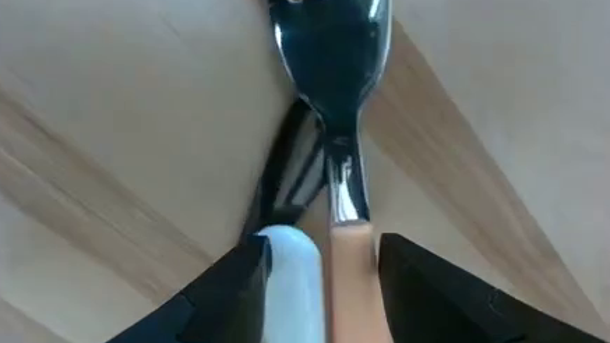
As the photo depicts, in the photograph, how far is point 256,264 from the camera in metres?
0.087

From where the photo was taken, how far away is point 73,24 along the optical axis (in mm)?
94

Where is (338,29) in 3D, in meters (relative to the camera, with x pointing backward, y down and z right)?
(-0.093, -0.028, 0.007)

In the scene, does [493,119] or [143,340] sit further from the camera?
[493,119]

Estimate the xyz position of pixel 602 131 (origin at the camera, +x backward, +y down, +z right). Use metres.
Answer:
(-0.107, -0.009, 0.068)

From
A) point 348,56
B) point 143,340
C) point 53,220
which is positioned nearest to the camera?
point 143,340

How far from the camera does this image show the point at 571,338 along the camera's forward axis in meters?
0.063

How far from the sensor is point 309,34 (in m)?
0.093

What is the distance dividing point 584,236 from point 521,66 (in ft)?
0.172

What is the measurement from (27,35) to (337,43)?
6.5 cm

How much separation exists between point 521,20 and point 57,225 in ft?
0.393

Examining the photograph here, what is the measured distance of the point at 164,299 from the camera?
12.9 cm

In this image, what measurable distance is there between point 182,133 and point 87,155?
0.024 m

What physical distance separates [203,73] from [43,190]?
5.2cm

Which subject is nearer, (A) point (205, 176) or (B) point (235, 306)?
(B) point (235, 306)

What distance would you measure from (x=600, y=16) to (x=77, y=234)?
13.2 cm

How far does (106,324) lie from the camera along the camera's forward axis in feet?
0.438

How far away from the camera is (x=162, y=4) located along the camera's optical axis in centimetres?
9.2

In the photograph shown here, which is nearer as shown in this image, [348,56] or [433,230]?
[348,56]

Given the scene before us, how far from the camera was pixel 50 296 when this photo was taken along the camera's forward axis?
128mm

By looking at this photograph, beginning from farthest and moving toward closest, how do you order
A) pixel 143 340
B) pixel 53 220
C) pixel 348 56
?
pixel 53 220
pixel 348 56
pixel 143 340

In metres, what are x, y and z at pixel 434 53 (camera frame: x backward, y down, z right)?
(-0.098, -0.025, 0.027)

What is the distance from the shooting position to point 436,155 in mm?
109
